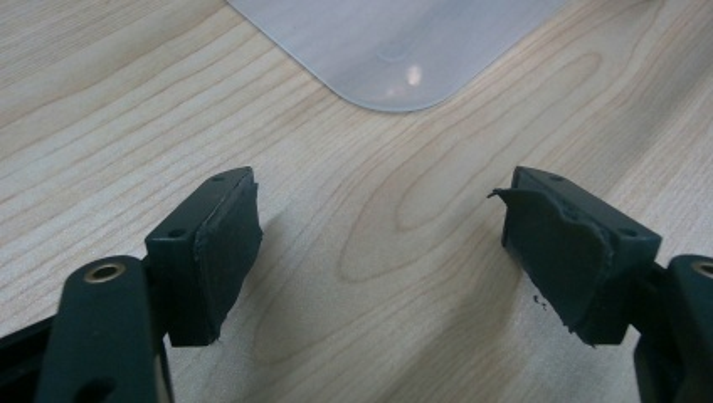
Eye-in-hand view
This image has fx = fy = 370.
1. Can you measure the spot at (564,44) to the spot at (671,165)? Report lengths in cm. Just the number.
6
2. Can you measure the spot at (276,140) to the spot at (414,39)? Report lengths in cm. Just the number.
7
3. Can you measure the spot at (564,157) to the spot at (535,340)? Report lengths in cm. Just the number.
6
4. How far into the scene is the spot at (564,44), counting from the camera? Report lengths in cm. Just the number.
14
